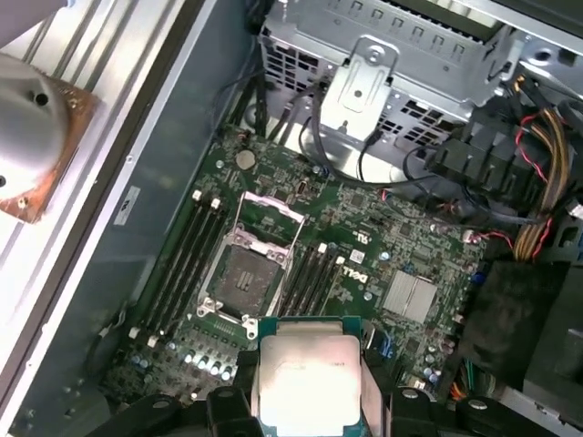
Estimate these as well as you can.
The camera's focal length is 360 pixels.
How far off is pixel (530, 177) from whoever took this picture?
[A] 30.5 centimeters
[B] 51.6 centimeters
[C] 18.0 centimeters
A
camera to pixel (332, 120) distance pls
[A] 29.9 centimeters
[B] 6.6 centimeters
[C] 14.0 centimeters
A
Quick one: pixel (173, 404) nearer the lens than pixel (334, 294)?
[A] Yes
[B] No
A
camera to the cpu at (305, 383) distance pls
[A] 15.0 centimeters
[B] 66.9 centimeters
[C] 31.7 centimeters
A
Given pixel (560, 250) and pixel (265, 153), return the one closer to the camera.
[A] pixel (560, 250)
[B] pixel (265, 153)
A
Check whether the distance from the camera to pixel (187, 200) exceeds 17 centimeters.
[A] Yes
[B] No
A
Roughly how far is pixel (173, 404) from the cpu at (305, 383) in the actual scene?
[A] 3.0 centimeters
[B] 1.4 centimeters
[C] 6.5 centimeters
C
Distance of pixel (334, 294) relative to pixel (265, 153)?
[A] 16.3 centimeters
[B] 28.3 centimeters
[C] 49.2 centimeters
[D] 9.3 centimeters
A
